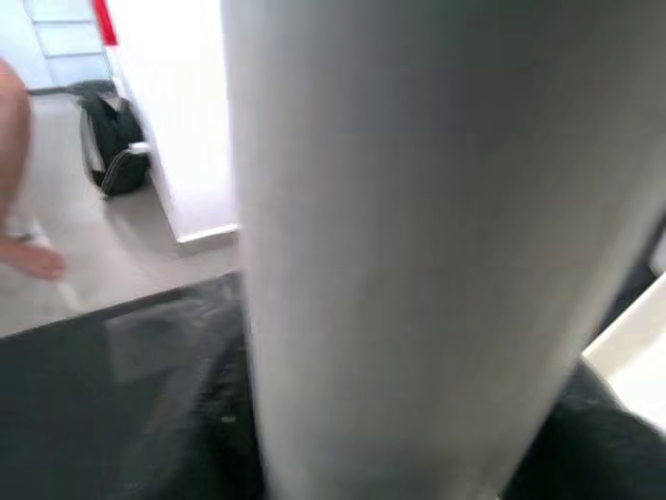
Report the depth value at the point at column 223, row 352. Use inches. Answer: 2.6 inches
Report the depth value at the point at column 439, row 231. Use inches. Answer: 1.8 inches
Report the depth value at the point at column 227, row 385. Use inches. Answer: 2.4 inches
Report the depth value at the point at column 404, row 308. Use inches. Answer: 2.0 inches
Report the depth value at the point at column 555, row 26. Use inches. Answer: 1.5 inches
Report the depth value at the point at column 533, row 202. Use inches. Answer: 1.8 inches
